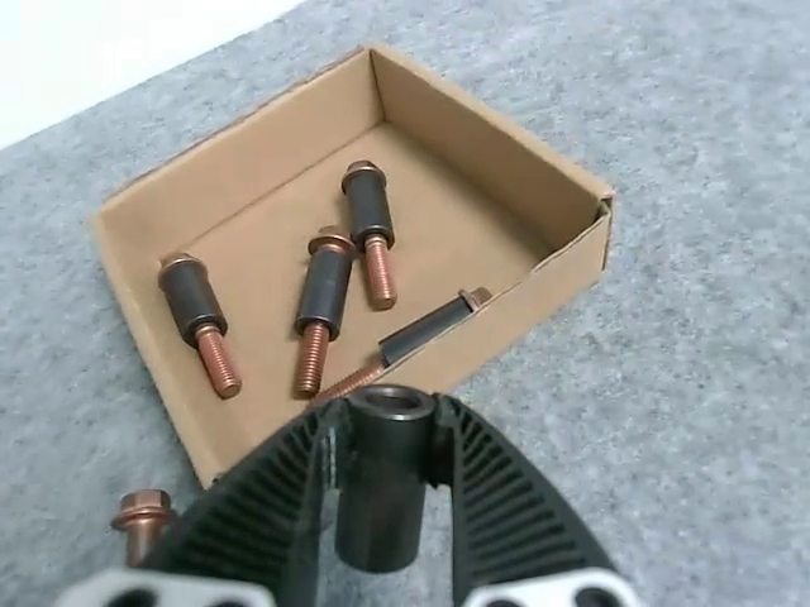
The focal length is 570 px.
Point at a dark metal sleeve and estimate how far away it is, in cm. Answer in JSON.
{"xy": [193, 302], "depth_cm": 23.2}
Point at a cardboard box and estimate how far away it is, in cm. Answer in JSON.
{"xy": [494, 211], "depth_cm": 24.6}
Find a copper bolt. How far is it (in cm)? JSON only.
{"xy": [144, 512], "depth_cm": 18.8}
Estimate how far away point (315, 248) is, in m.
0.239
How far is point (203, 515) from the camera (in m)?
0.086
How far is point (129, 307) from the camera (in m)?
0.204
